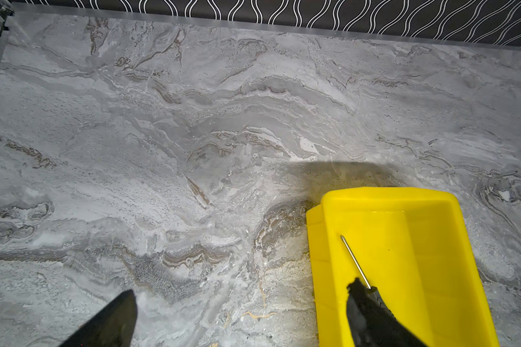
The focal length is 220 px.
How far are you from the thin shaft located at (355, 260)? Measure from the fingertips.
1: 43.7 cm
2: 26.0 cm
=> 2
Does the bin located at (425, 233) lie on the left-hand or right-hand side of the gripper?
1: right
2: left
=> 1
Tell me whether the jaws would still fall short of the bin located at (425, 233) once pushed 30 cm along their axis.
1: Yes
2: No
=> 2
